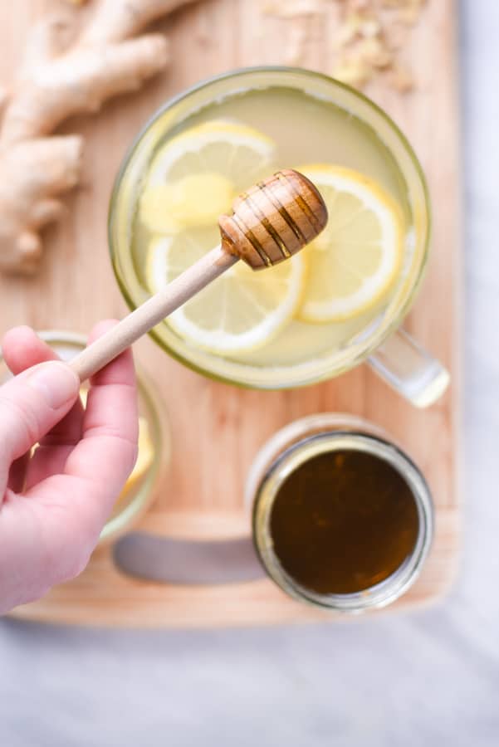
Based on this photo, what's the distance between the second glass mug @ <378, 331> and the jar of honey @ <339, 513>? 0.065 m
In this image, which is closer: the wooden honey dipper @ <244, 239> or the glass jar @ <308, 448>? The wooden honey dipper
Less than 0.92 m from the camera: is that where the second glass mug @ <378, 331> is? Yep
